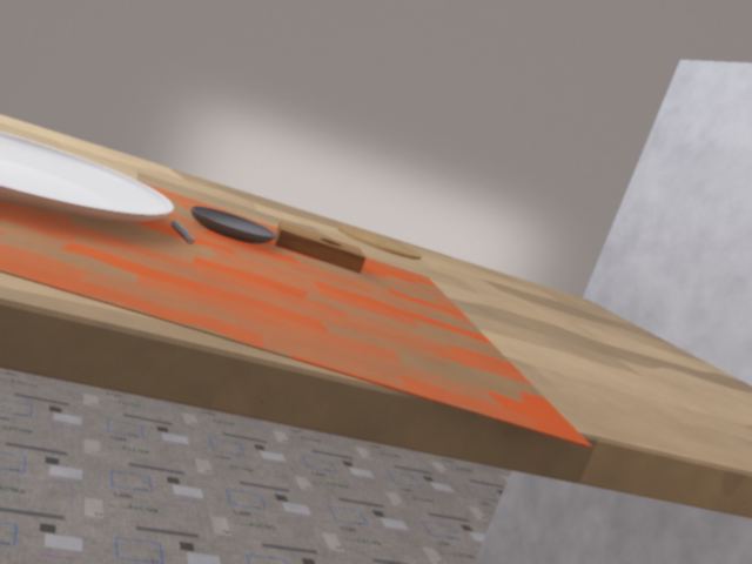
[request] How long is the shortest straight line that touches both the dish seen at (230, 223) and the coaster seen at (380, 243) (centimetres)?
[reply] 22.6
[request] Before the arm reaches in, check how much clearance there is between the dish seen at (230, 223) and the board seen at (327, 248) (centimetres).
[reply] 0.5
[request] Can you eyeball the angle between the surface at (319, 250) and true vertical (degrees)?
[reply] 0
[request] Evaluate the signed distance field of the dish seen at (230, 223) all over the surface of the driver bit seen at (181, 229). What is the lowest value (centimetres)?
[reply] 2.8
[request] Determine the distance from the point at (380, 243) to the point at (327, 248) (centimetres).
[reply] 23.6
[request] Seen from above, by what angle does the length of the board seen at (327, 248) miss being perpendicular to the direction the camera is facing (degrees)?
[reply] 9
